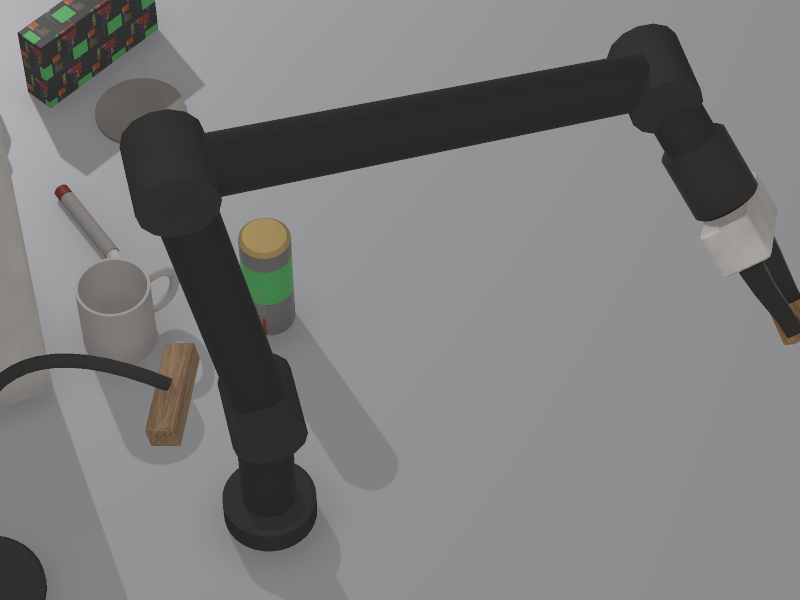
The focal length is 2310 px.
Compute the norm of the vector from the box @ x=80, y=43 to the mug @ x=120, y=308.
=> 0.34 m
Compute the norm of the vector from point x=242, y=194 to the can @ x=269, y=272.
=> 0.23 m
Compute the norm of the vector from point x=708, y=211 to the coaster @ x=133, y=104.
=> 0.74 m
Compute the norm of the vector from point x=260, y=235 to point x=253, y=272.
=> 0.04 m
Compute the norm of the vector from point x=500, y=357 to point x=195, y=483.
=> 0.34 m
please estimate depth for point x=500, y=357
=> 2.38 m
